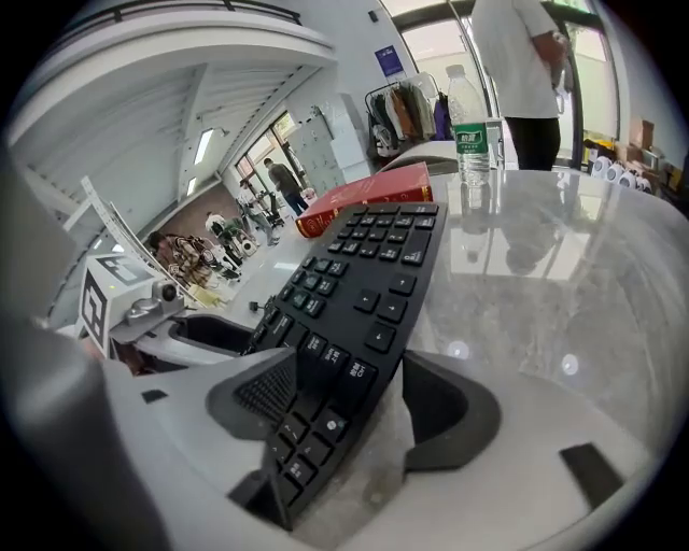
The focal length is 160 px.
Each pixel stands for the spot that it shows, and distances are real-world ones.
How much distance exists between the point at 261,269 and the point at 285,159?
4.527 metres

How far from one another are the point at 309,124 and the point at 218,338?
10.703 feet

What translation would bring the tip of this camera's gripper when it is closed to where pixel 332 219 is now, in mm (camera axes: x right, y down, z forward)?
(-21, -152, 194)

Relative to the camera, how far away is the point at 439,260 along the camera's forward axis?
16.1cm

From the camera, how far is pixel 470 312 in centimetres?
10.3

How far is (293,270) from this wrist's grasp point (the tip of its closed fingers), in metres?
0.210

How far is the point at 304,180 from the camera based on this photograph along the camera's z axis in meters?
3.926

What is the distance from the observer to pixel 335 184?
112.00 inches

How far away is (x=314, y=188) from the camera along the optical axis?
310.4 centimetres

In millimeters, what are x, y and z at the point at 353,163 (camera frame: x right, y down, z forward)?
(105, -1727, 2316)

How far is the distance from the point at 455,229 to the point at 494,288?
0.370 ft

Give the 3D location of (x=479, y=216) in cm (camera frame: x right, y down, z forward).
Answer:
(19.3, -7.9, 19.2)

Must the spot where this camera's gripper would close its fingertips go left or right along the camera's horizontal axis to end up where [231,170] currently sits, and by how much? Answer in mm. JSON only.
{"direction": "left", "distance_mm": 3810}

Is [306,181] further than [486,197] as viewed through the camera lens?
Yes

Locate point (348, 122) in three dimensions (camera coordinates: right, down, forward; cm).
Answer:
(1.8, -227.0, 196.2)

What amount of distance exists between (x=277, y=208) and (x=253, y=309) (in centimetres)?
495.4

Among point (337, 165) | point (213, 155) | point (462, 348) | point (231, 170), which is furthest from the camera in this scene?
point (231, 170)

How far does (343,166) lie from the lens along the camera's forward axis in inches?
95.74

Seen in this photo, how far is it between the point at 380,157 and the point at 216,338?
9.240 feet

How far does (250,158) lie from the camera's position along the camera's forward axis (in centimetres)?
390.6

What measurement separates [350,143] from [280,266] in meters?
2.654

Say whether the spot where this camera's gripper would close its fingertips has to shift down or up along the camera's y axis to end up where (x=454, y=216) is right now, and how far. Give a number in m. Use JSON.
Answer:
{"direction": "up", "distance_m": 0.135}

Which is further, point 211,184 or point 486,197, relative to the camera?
point 211,184

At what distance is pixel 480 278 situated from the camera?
0.122 meters

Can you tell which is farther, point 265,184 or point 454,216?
point 265,184

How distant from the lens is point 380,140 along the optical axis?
1.928 metres

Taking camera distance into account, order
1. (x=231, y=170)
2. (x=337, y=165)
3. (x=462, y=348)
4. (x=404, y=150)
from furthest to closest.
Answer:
(x=231, y=170) → (x=337, y=165) → (x=404, y=150) → (x=462, y=348)
